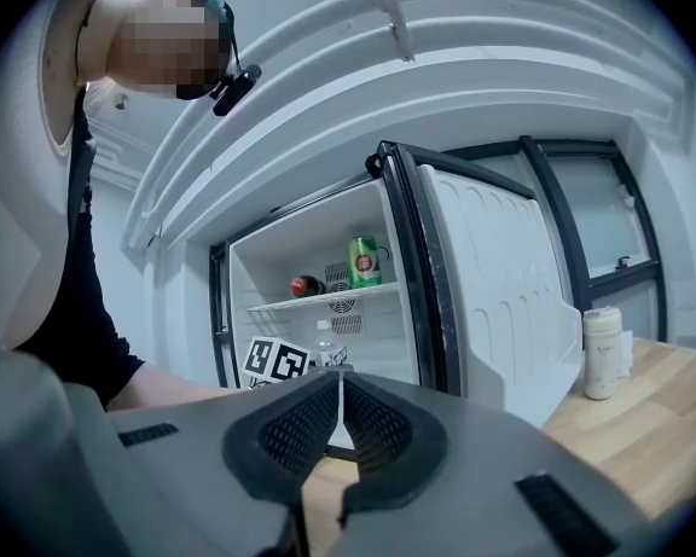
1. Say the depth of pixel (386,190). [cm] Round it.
~25 centimetres
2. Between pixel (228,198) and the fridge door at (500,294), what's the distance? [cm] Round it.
~150 centimetres
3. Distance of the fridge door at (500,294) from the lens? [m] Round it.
~0.21 metres
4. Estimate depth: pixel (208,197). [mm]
~1157 millimetres
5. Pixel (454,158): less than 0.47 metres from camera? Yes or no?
yes
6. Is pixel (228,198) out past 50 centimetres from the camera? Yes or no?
yes
